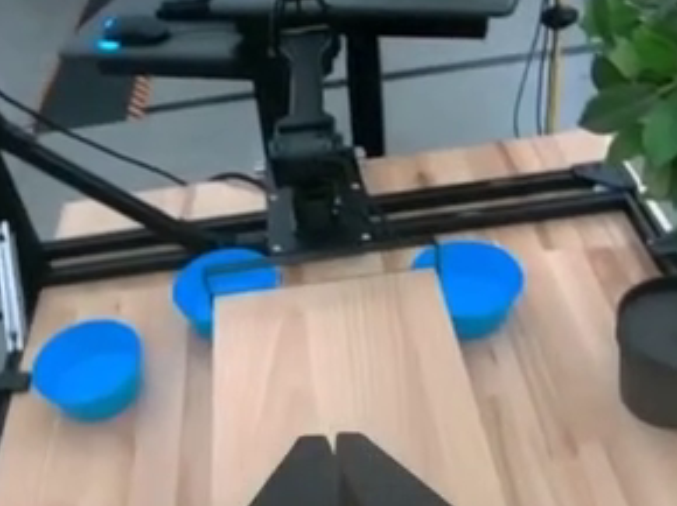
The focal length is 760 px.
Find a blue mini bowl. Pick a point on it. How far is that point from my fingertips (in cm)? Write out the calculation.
Where the fingertips would meet: at (331, 466), depth ≈ 10.9 cm
Blue mini bowl: at (190, 294), depth ≈ 84.8 cm
Ahead = object depth − fingertip depth = 84.8 − 10.9 = 73.9 cm
Right of the fingertips ≈ -8.6 cm
Down from the fingertips ≈ -6.6 cm
Total distance = √(ahead² + right² + down²) = √(73.9² + (-8.6)² + (-6.6)²) = 74.7 cm
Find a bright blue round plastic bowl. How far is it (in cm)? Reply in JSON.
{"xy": [87, 367], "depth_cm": 82.5}
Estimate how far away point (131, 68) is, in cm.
128.4
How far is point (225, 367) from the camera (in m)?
0.613
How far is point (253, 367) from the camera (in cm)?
60.9
